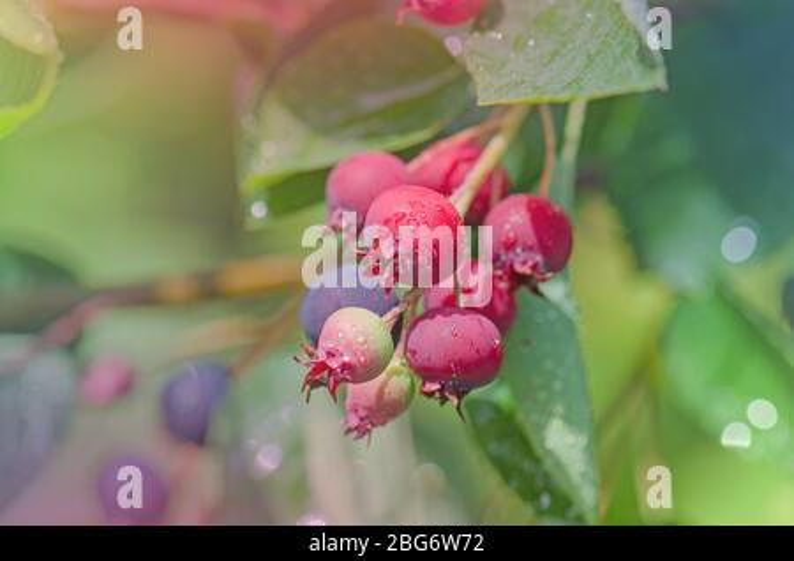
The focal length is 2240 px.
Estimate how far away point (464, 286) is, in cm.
23.7
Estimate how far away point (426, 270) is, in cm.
23.1
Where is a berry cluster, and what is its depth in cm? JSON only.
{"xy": [436, 309], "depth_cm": 23.1}
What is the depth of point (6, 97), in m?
0.249
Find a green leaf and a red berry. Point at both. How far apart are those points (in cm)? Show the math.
Green leaf: pixel (352, 99), depth ≈ 27.6 cm
Red berry: pixel (415, 224), depth ≈ 22.6 cm
Gap across the image ≈ 1.8 cm
Depth gap = 27.6 - 22.6 = 5.0 cm
Straight-line distance = √(gap across the image² + depth gap²) = √(1.8² + 5.0²) = 5.3 cm
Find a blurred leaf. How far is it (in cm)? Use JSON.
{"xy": [553, 396], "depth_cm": 25.6}
